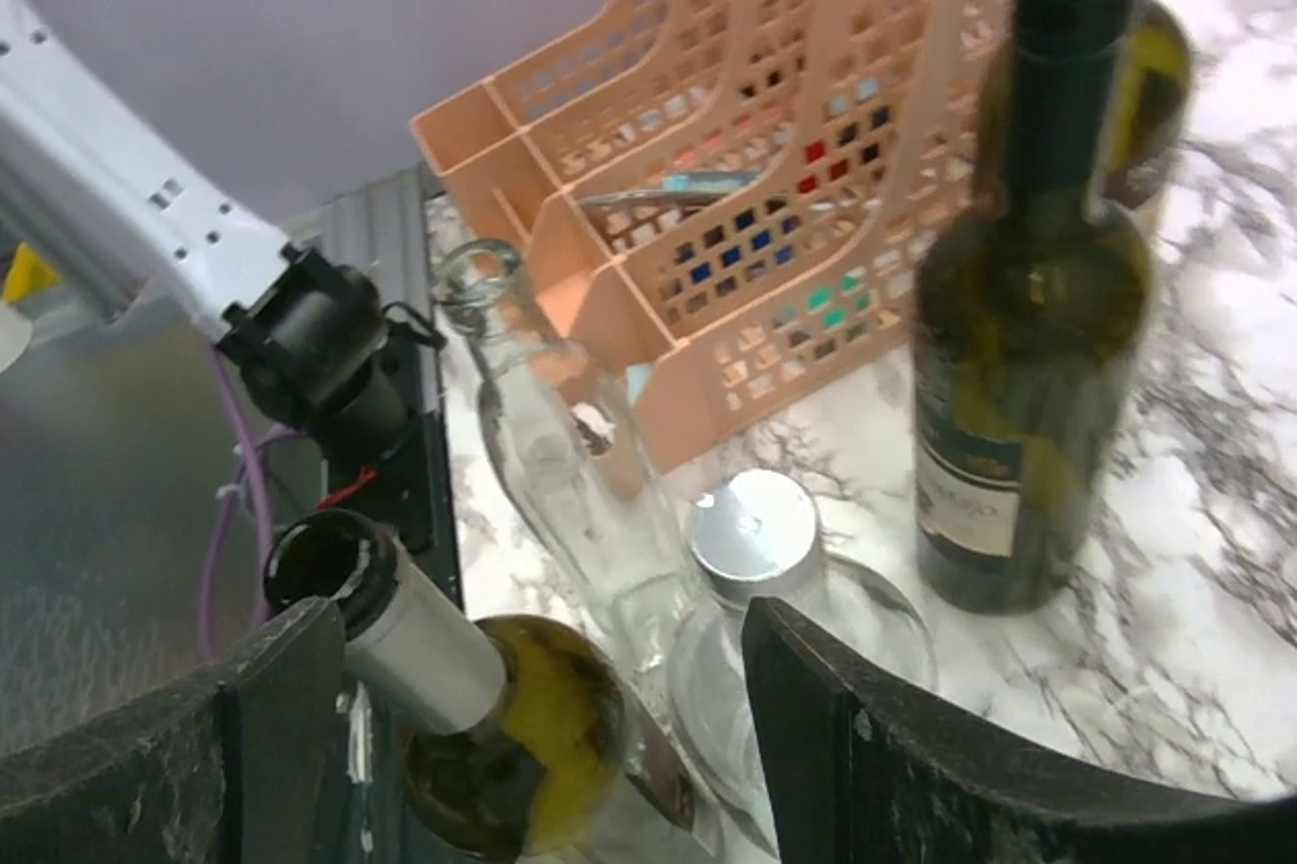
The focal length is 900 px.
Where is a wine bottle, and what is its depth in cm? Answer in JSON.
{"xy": [545, 778], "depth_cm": 24.4}
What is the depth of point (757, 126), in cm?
57.1
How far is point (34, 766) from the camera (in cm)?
8.1
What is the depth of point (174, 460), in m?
0.664
